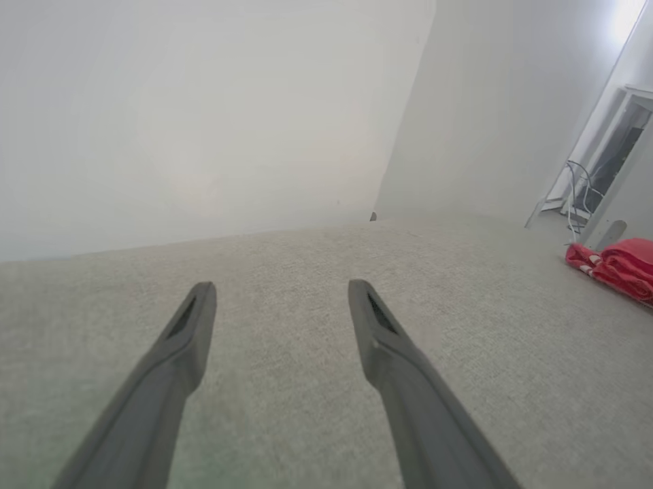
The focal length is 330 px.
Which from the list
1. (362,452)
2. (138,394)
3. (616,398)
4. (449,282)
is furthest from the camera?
(449,282)

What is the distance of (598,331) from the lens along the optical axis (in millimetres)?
294

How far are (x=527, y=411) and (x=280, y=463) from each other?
145 millimetres

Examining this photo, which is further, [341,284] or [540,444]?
[341,284]

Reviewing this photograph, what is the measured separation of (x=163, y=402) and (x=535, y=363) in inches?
9.91

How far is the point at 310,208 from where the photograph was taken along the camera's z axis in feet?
1.827

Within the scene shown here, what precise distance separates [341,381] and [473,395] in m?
0.078

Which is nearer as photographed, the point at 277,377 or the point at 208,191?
the point at 277,377

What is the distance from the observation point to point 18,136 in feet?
0.928

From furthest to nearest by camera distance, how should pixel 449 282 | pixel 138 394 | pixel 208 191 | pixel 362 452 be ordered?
pixel 208 191
pixel 449 282
pixel 362 452
pixel 138 394

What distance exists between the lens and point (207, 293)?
9.4 cm

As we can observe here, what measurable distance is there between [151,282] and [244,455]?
0.145 meters

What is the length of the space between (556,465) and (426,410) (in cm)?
16.5

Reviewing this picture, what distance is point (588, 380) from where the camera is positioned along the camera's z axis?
238 millimetres

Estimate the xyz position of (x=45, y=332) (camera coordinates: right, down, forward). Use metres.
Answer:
(-0.162, 0.052, 0.173)

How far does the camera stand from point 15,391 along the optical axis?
0.456 feet

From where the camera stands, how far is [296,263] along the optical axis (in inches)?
11.53

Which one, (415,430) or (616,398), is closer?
(415,430)

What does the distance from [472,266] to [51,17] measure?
0.465m

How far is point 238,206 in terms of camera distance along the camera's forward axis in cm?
47.1

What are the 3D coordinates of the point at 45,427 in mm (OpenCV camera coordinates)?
(-122, 81, 129)

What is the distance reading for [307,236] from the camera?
35.3cm

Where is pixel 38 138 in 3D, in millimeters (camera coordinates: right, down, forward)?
(-289, -107, 293)
